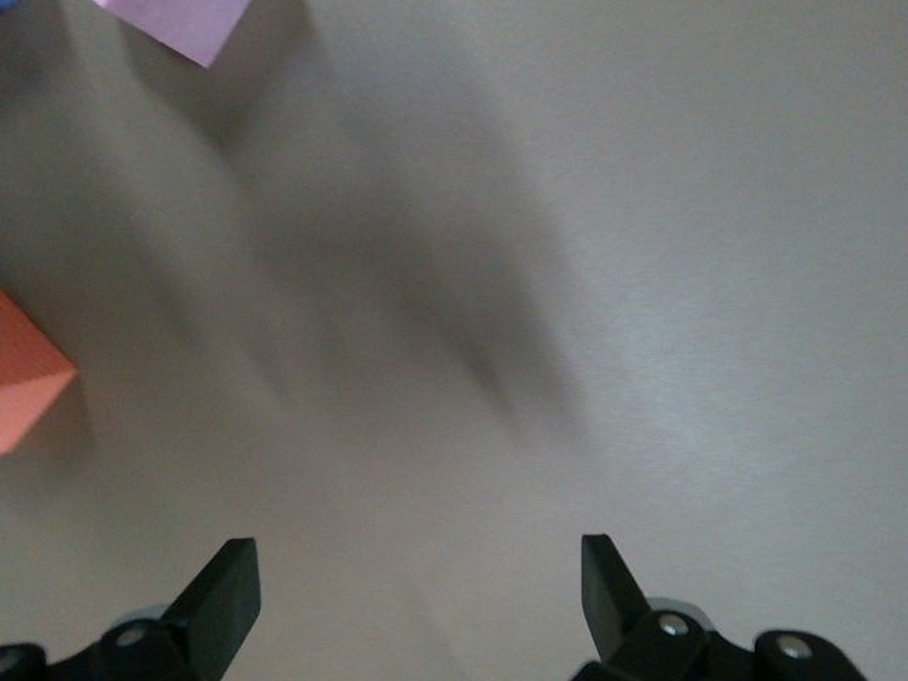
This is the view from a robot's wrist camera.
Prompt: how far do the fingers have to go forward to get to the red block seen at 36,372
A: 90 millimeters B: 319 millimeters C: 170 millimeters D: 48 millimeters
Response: A

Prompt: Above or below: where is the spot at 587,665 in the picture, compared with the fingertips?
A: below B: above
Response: A

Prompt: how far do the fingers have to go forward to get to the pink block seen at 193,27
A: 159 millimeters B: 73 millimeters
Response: B

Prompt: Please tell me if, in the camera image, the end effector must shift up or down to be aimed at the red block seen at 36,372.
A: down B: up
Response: B

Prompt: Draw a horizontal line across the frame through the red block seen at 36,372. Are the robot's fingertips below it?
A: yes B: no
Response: A

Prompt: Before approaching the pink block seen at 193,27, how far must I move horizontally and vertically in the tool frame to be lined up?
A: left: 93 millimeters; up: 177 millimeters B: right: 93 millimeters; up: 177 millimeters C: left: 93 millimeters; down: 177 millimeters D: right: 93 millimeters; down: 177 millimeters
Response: A

